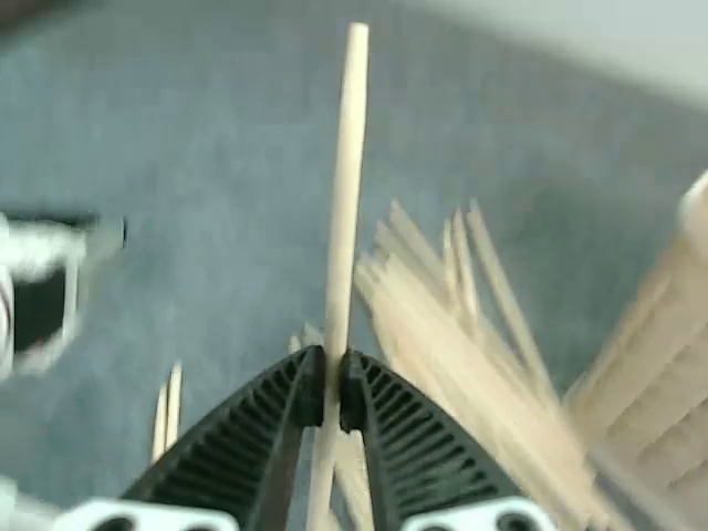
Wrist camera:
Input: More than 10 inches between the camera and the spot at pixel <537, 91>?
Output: yep
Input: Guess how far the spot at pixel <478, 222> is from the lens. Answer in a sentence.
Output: The spot at pixel <478, 222> has a depth from the camera of 13.6 inches.
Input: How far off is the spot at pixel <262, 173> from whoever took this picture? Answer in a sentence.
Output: Looking through the camera, the spot at pixel <262, 173> is about 15.2 inches away.
